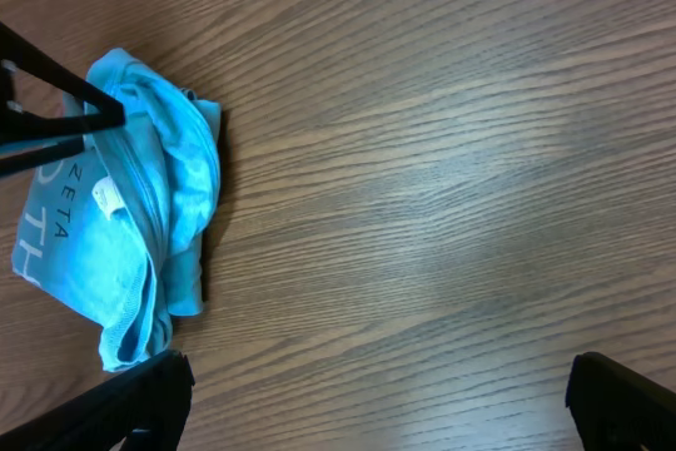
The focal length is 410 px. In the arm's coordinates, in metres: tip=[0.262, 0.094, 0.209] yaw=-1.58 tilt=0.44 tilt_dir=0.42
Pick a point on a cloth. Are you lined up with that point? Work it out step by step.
Cloth: pixel (120, 207)
Where the gripper would land: (437, 261)
Gap right in the image ≈ -0.226 m
Gap up in the image ≈ 0.040 m
Image right, in the arm's axes = (cos(yaw), sin(yaw)) = (cos(-1.58), sin(-1.58)) = (-0.009, -1.000)
Image up, in the arm's axes = (-sin(yaw), cos(yaw)) = (1.000, -0.009)
Move = gap right × image right + gap up × image up = -0.226 × (-0.009, -1.000) + 0.040 × (1.000, -0.009) = (0.042, 0.226) m
New position = tip + move = (0.262, 0.094) + (0.042, 0.226) = (0.304, 0.320) m
Distance to move = √(0.042² + 0.226²) = 0.230 m
Lined up (within 0.02 m)? 0.230 ≥ 0.02, so no
